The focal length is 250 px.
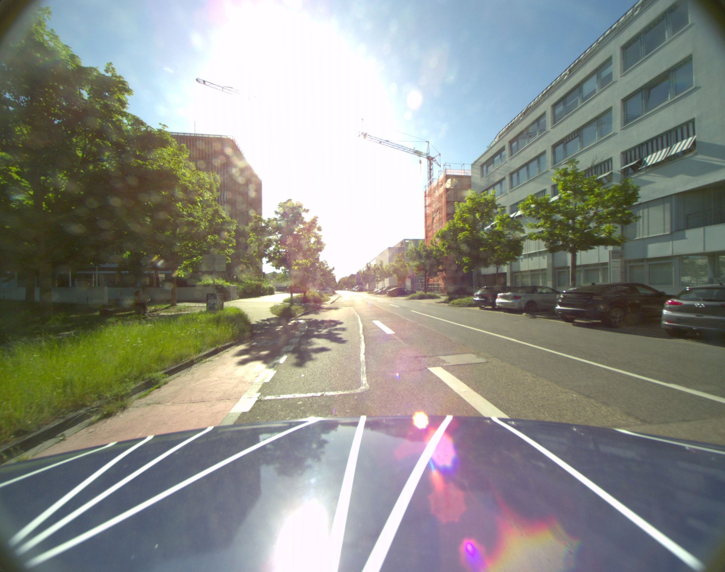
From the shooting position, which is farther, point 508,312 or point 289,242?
point 289,242

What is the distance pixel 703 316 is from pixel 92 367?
12.6 m

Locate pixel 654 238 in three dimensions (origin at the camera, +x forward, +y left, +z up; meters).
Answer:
(15.37, -17.58, 3.07)

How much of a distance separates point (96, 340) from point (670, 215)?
2558 centimetres

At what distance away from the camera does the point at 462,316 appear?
13317 mm

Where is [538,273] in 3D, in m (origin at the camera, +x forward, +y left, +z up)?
(24.83, -17.05, 1.48)

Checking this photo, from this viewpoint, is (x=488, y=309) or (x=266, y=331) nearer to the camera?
(x=266, y=331)

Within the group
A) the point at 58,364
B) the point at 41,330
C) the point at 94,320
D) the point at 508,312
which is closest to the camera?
the point at 58,364

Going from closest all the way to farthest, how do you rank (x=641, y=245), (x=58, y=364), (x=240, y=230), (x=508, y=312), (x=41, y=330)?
(x=58, y=364) < (x=41, y=330) < (x=508, y=312) < (x=641, y=245) < (x=240, y=230)

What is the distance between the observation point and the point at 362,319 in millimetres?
12195

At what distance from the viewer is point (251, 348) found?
7.16m

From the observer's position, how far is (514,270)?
2764cm

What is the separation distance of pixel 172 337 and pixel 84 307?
54.8 feet

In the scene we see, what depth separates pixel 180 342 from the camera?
5945 millimetres

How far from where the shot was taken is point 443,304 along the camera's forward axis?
827 inches

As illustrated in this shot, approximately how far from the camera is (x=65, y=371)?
3.75 m

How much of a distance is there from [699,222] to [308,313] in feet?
73.1

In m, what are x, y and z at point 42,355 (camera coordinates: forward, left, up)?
(4.23, 5.33, -1.10)

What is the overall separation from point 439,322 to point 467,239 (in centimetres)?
931

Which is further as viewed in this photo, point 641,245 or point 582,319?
point 641,245

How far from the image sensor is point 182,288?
2306 cm

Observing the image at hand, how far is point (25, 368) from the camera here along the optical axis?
368cm

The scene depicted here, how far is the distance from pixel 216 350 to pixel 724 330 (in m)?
12.1
